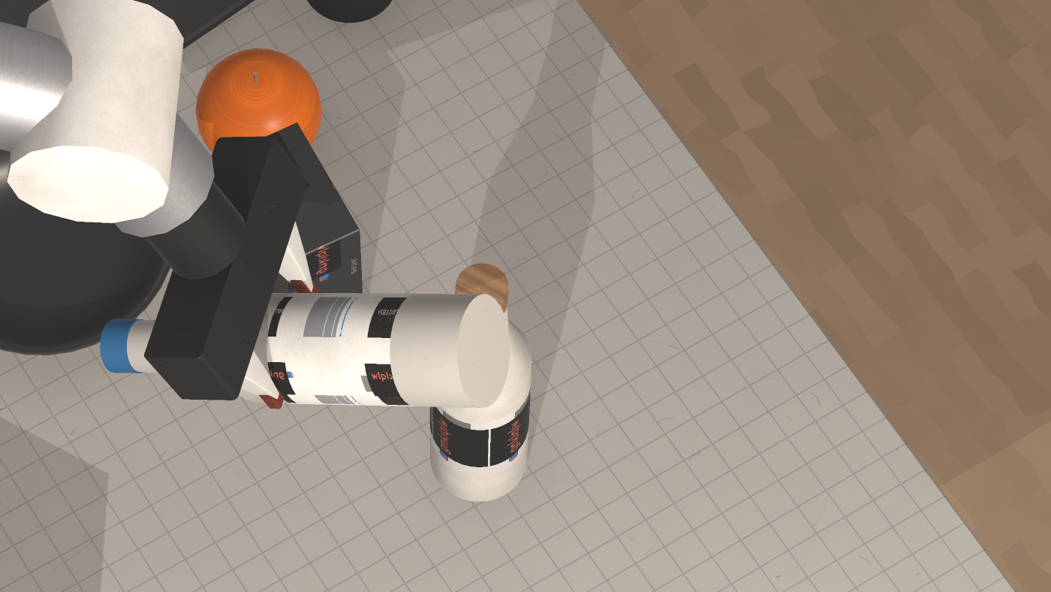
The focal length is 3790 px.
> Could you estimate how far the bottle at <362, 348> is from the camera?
Approx. 200 cm
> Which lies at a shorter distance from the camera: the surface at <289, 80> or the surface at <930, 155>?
The surface at <289, 80>
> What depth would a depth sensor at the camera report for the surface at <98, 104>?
Approx. 183 cm
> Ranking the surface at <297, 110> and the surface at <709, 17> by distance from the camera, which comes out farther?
The surface at <709, 17>
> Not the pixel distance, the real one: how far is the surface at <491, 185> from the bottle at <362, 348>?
Approx. 45 cm
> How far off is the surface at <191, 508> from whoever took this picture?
Approx. 232 cm
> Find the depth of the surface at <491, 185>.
Approx. 243 cm
